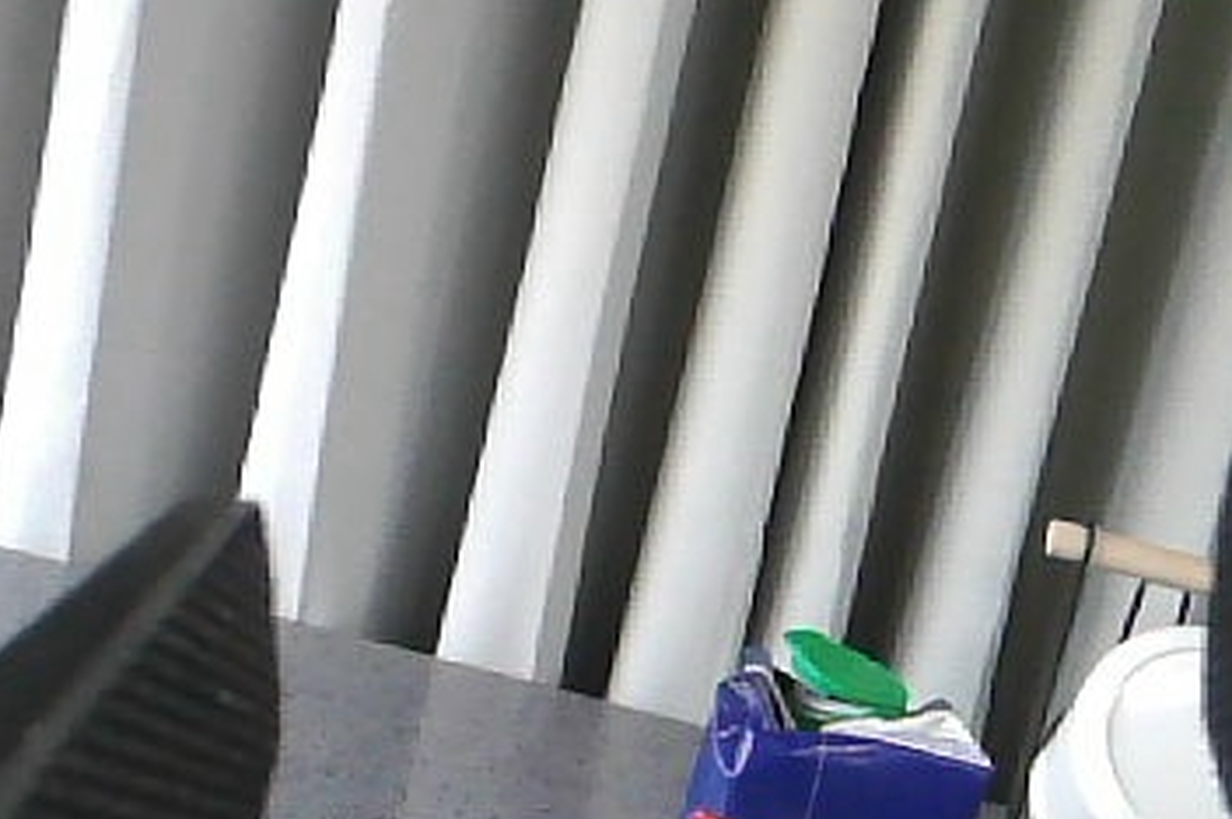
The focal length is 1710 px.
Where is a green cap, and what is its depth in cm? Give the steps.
Location: (838, 670)
Opposite edges: (788, 646), (907, 705)
Apparent size = sqrt((907 - 788)^2 + (705 - 646)^2) = 133 px
True size ≈ 3.3 cm
Distance = focal length * true size / apparent size = 1710 * 3.3 / 133 = 42.4 cm
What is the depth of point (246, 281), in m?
0.818
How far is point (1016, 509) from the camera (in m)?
0.779
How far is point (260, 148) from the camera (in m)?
0.803
